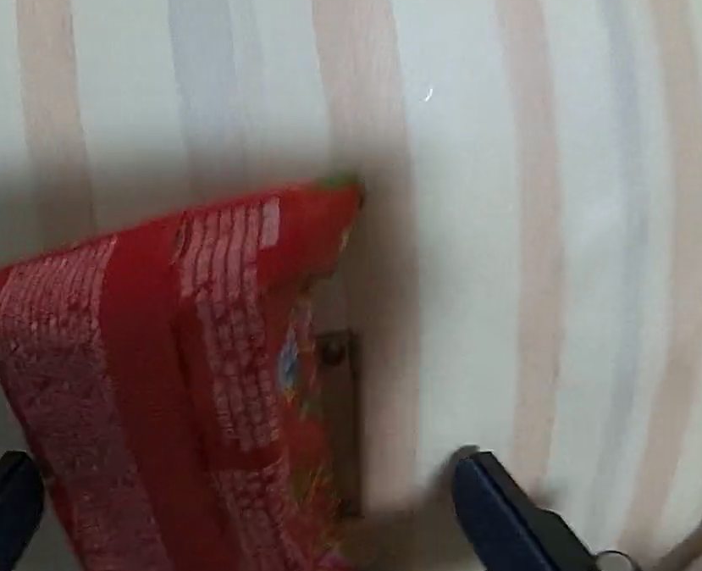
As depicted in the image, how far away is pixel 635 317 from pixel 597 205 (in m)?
0.03

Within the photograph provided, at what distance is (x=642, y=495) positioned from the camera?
143mm

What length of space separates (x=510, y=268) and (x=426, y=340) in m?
0.03

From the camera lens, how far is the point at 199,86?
0.336 ft

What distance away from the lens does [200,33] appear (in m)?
0.10

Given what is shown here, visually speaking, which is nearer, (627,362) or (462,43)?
(462,43)

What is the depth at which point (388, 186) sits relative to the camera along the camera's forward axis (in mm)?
112

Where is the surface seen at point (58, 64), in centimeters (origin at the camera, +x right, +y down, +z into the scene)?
(-6.4, -5.2, 9.7)

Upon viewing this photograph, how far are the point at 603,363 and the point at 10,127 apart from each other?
0.528 feet

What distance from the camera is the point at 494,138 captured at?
11.2cm

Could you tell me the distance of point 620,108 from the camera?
114 mm

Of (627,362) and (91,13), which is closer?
(91,13)

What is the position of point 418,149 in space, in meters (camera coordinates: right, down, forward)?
(0.016, -0.030, 0.111)

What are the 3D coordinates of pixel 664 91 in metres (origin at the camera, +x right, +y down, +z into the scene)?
(0.087, -0.051, 0.114)

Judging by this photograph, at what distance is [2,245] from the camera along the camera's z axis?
0.339 ft

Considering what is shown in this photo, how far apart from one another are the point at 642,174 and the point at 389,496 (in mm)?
107

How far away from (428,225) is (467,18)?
49 millimetres

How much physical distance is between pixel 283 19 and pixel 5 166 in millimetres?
73

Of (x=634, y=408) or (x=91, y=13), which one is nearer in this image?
(x=91, y=13)

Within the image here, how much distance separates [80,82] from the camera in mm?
98

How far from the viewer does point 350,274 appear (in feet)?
0.38
